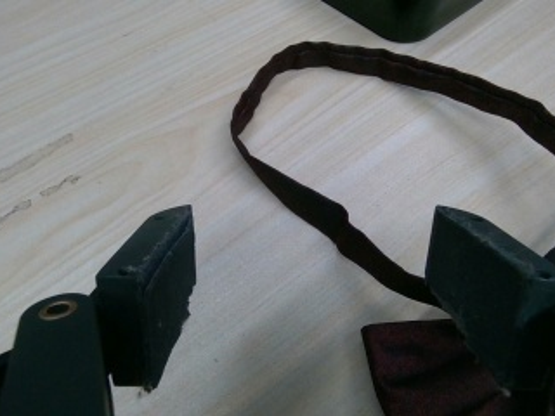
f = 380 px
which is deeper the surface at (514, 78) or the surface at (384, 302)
surface at (514, 78)
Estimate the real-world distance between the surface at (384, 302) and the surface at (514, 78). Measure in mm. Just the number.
136
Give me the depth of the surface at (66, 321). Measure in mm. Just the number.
63
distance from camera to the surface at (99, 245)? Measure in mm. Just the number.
155
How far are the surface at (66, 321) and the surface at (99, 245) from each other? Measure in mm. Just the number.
100
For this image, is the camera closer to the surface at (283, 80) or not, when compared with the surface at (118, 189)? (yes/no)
No.
